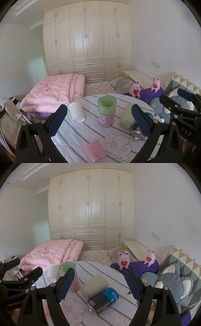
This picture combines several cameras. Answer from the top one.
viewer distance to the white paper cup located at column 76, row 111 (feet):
1.1
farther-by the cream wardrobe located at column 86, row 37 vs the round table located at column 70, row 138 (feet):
4.6
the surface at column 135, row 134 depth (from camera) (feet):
0.7
